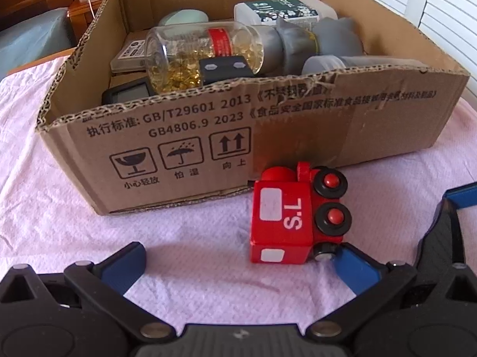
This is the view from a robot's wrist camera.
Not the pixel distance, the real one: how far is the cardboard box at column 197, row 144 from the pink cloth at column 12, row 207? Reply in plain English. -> The straight-line distance between the cardboard box at column 197, row 144 and the pink cloth at column 12, row 207 is 0.155 metres.
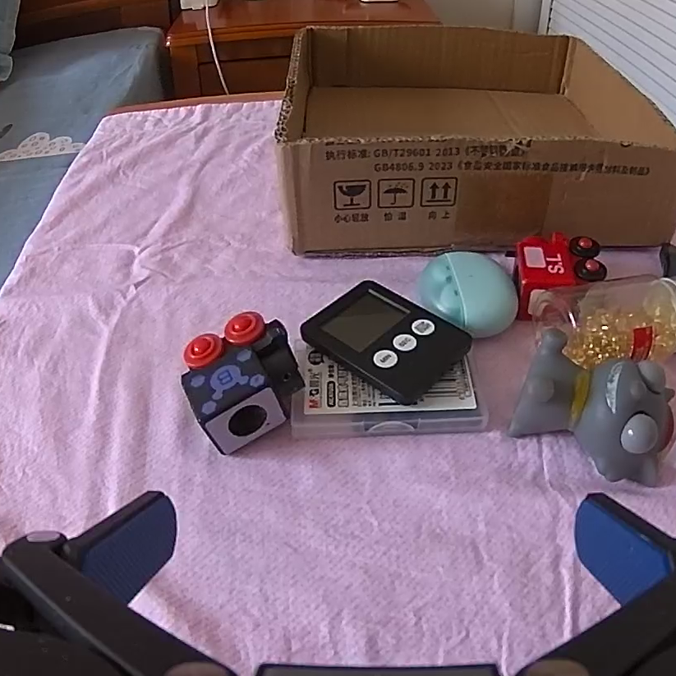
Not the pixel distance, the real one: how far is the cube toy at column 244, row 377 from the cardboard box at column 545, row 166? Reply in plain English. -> The straight-line distance between the cube toy at column 244, row 377 and the cardboard box at column 545, row 166 is 0.201 metres.
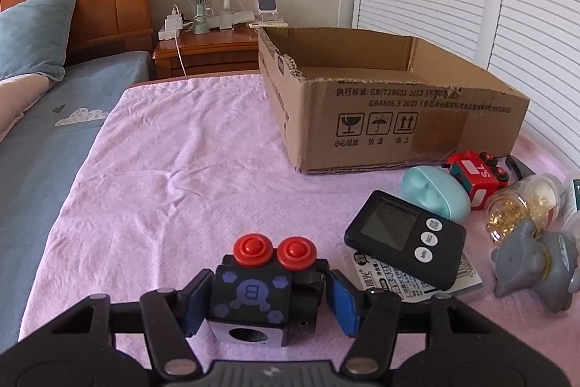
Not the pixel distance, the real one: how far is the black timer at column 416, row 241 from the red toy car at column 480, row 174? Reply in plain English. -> The straight-line distance between the black timer at column 416, row 241 and the red toy car at column 480, row 174 is 0.101 metres.
